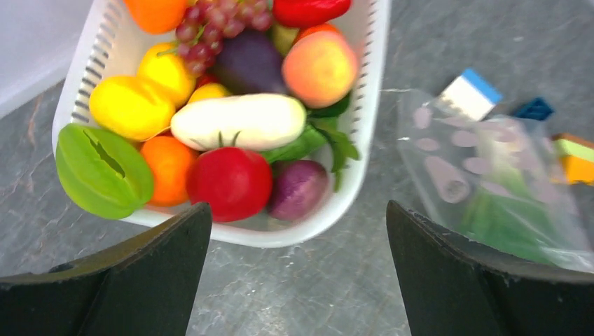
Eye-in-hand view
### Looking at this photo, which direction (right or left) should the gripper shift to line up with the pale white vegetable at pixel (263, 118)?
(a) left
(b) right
a

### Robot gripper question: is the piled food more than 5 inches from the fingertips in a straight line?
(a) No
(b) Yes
b

